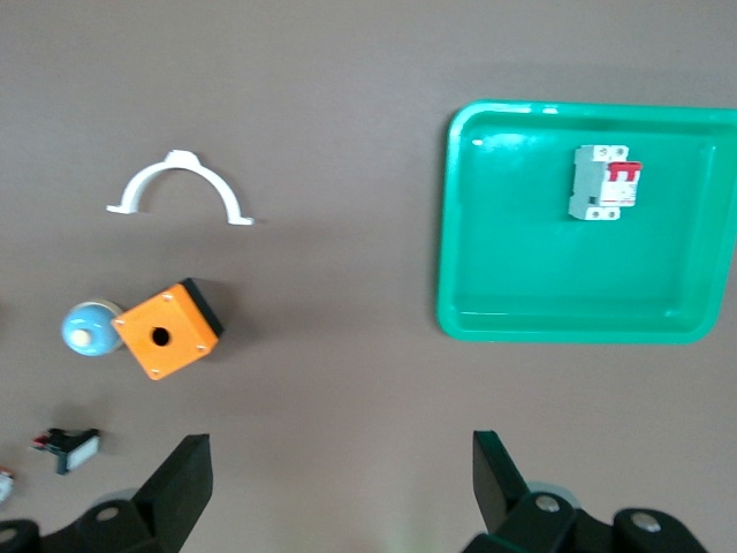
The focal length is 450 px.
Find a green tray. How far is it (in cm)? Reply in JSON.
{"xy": [531, 273], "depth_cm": 52.7}
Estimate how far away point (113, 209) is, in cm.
47.7
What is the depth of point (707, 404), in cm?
57.9
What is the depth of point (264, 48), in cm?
46.0
